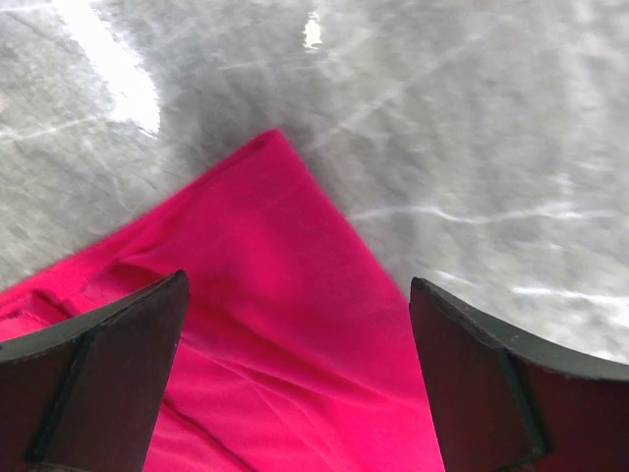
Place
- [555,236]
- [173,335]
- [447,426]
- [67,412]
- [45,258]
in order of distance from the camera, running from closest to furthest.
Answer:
[67,412]
[447,426]
[173,335]
[45,258]
[555,236]

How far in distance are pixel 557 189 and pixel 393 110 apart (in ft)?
0.29

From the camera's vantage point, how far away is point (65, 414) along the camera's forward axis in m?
0.08

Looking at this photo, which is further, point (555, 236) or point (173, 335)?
point (555, 236)

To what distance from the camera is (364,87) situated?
14.2cm

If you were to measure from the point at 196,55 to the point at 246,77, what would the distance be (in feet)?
0.06

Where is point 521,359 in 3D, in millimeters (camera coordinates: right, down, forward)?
(40, 23, 72)

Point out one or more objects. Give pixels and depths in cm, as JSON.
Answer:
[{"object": "crimson t-shirt", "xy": [285, 324], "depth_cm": 17.9}]

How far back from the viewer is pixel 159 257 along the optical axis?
158mm

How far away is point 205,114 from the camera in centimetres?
14.0

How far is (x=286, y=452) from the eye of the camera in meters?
0.23

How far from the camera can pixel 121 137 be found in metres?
0.14

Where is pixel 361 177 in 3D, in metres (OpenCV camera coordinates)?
(0.020, -0.025, 0.158)

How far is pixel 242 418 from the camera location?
215 millimetres

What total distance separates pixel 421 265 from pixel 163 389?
0.397 ft

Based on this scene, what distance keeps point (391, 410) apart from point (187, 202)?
0.16 m

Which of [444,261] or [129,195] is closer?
[129,195]

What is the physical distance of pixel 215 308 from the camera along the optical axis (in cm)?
17.2
